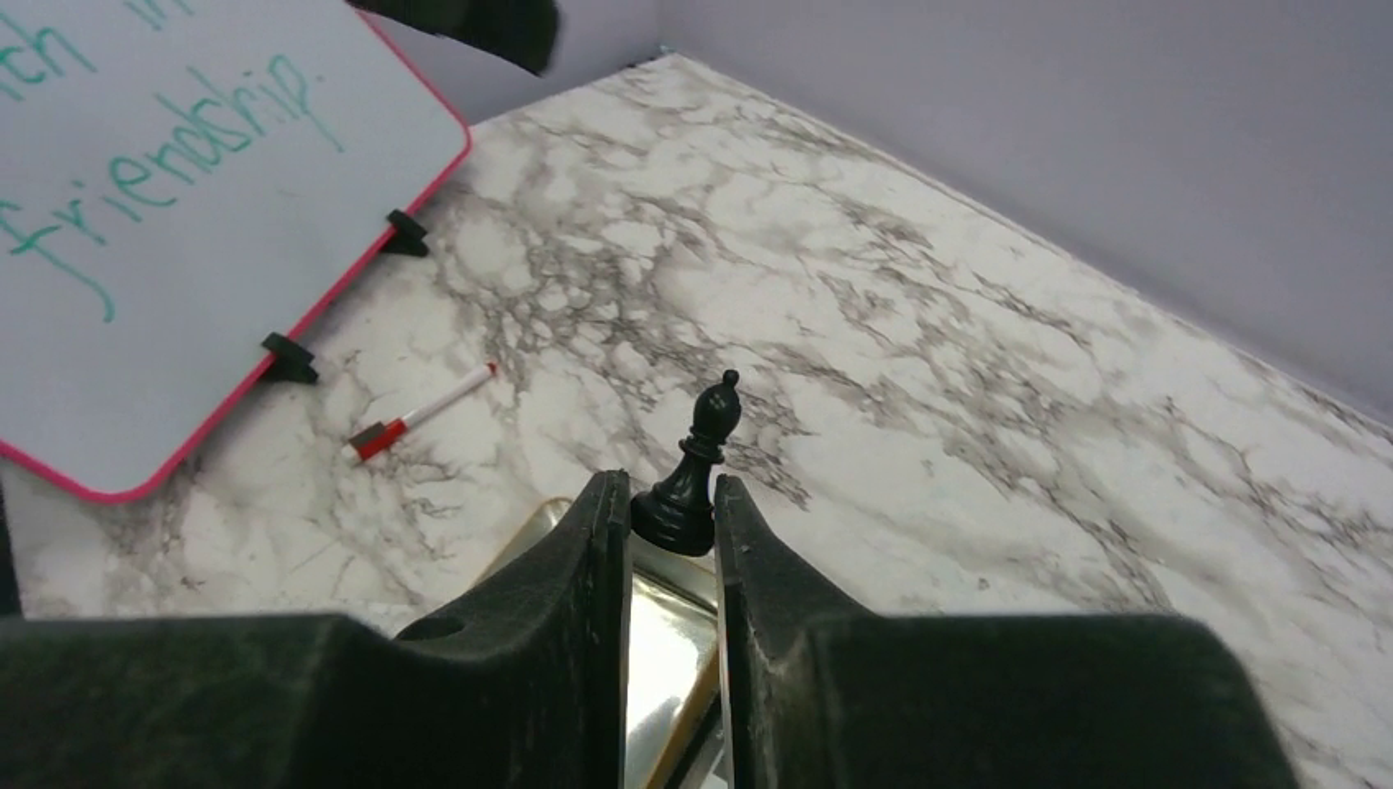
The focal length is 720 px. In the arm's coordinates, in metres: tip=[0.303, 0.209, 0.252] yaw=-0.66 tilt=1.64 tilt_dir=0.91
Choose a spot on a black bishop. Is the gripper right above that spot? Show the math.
Black bishop: pixel (698, 467)
Where the gripper would land: (675, 489)
Error right in the picture ≈ 0.006 m
Error up in the picture ≈ -0.001 m
Picture right, in the arm's axes = (cos(yaw), sin(yaw)) = (cos(-0.66), sin(-0.66)) = (0.790, -0.613)
Picture up, in the arm's axes = (-sin(yaw), cos(yaw)) = (0.613, 0.790)
Move = error right · picture right + error up · picture up = 0.006 · (0.790, -0.613) + (-0.001) · (0.613, 0.790) = (0.004, -0.004) m
Goal = tip + move = (0.303, 0.209) + (0.004, -0.004) = (0.307, 0.205) m
Length of the move = √(0.004² + (-0.004)²) = 0.006 m
Lined up (within 0.02 m)? 0.006 < 0.02, so yes
